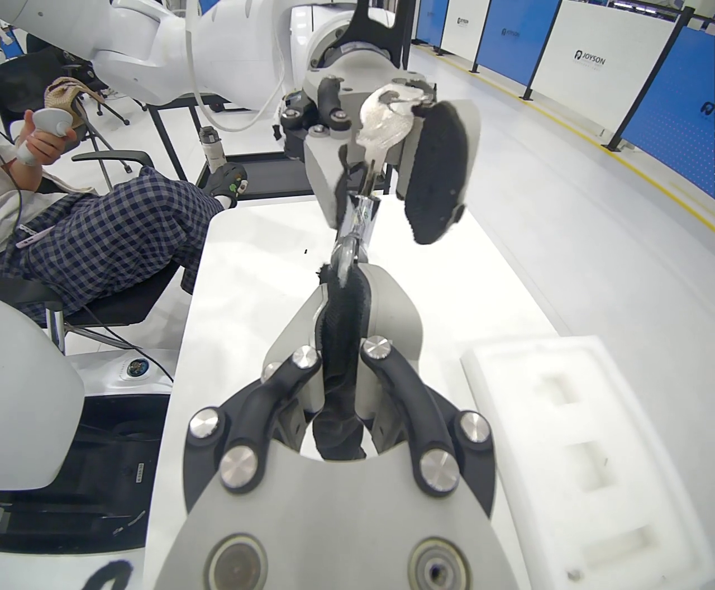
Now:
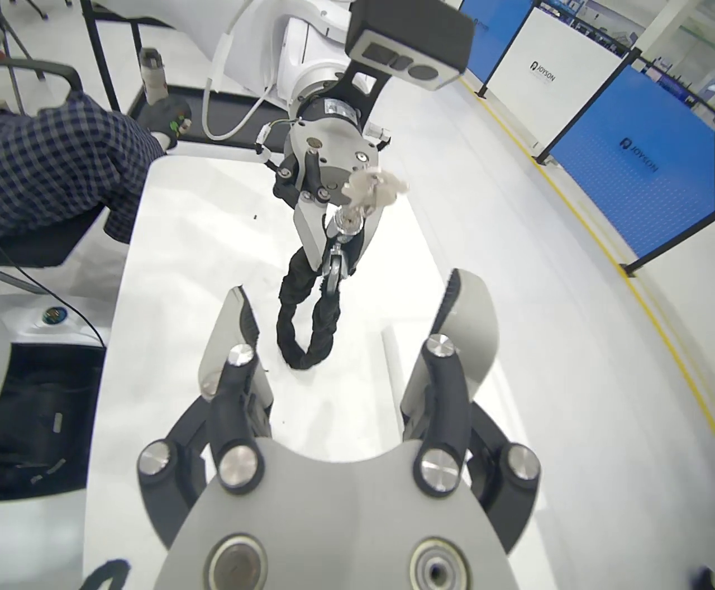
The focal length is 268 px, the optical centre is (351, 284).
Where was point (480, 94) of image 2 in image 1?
[526, 97]
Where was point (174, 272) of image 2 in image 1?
[230, 315]
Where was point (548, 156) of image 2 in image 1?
[621, 140]
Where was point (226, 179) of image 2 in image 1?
[276, 221]
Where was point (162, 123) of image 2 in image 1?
[223, 187]
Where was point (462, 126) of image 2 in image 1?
[513, 132]
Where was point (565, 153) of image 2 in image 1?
[640, 133]
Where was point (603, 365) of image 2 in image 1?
out of view
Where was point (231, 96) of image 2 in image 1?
[282, 154]
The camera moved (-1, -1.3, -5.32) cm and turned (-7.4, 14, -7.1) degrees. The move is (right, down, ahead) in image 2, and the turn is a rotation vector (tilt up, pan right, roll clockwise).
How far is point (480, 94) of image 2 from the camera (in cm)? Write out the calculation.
Same point in image 1: (526, 97)
Lens distortion: too large to triangulate
Depth by eye ≈ 355.4 cm
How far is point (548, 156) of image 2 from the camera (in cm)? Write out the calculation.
Same point in image 1: (621, 140)
Lens distortion: too large to triangulate
Depth by eye ≈ 289.3 cm
